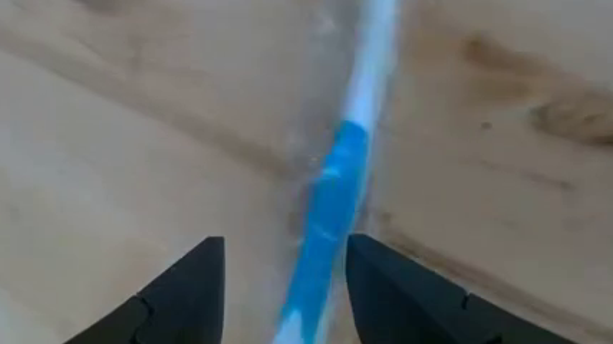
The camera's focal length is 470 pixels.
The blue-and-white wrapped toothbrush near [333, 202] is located 0.8 inches from the end effector's fingertips.
